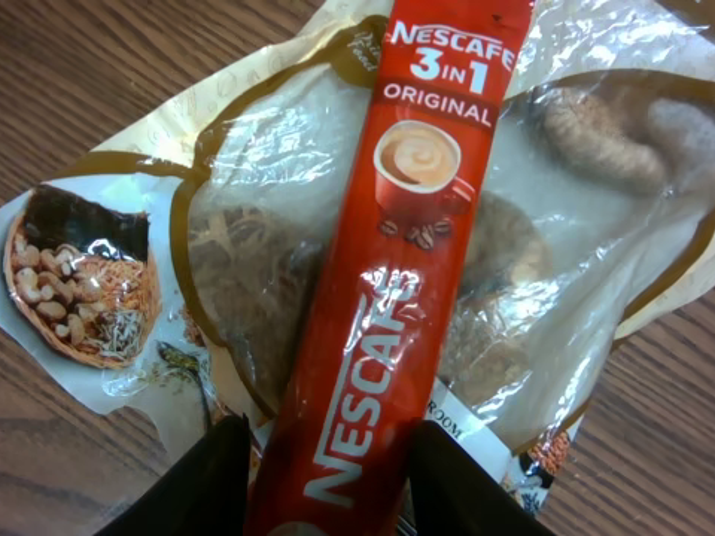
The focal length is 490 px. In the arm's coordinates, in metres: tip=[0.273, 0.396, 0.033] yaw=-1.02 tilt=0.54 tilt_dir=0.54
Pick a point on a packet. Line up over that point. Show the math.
Packet: at (663, 82)
Going straight down, the gripper lands at: (333, 443)
Gap right in the image ≈ 0.078 m
Gap up in the image ≈ 0.081 m
Image right, in the arm's axes = (cos(yaw), sin(yaw)) = (cos(-1.02), sin(-1.02)) = (0.523, -0.852)
Image up, in the arm's axes = (-sin(yaw), cos(yaw)) = (0.852, 0.523)
Move = gap right * image right + gap up * image up = 0.078 * (0.523, -0.852) + 0.081 * (0.852, 0.523) = (0.110, -0.024) m
Target = tip + move = (0.273, 0.396) + (0.110, -0.024) = (0.383, 0.372) m
Length of the move = sqrt(0.110^2 + (-0.024)^2) = 0.113 m
Already lined up (within 0.02 m)? 0.113 >= 0.02, so no
